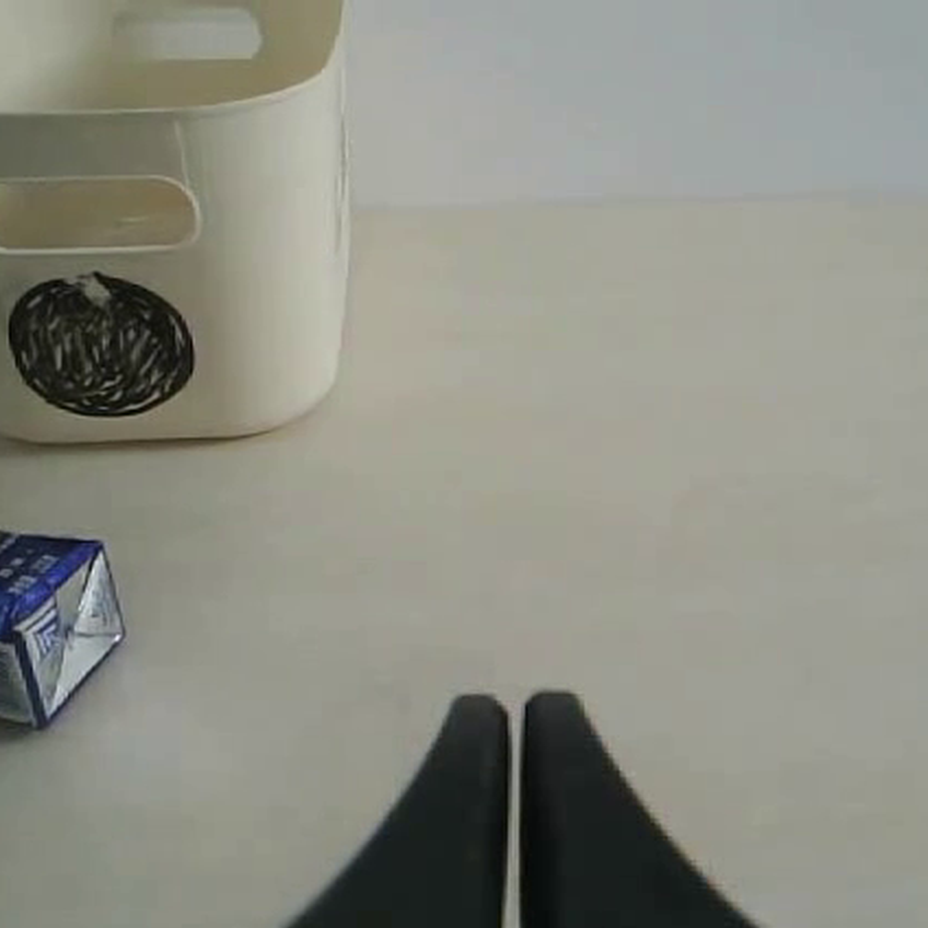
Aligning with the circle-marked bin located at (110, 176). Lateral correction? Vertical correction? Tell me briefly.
Correction is 14.2 centimetres left and 3.9 centimetres up.
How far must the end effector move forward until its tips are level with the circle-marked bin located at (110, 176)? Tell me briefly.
Approx. 29.3 centimetres.
